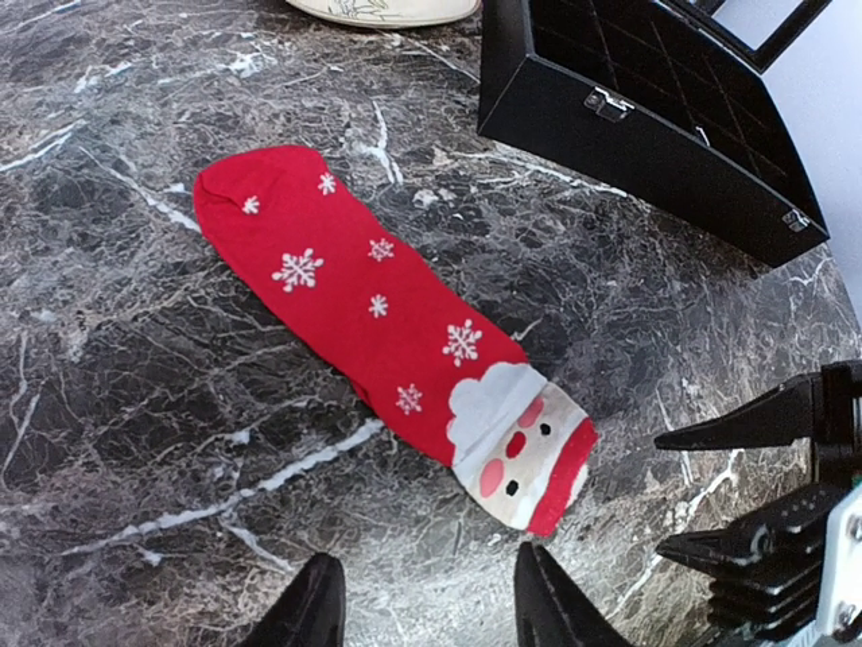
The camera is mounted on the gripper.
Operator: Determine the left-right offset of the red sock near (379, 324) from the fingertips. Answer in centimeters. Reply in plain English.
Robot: For the fingers to line up with the red sock near (379, 324), the hand should shift 2.2 cm left.
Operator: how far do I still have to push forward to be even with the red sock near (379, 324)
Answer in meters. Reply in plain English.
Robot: The approach-axis offset between the TCP and the red sock near (379, 324) is 0.143 m.
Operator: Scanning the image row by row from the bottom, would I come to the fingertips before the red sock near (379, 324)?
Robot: Yes.
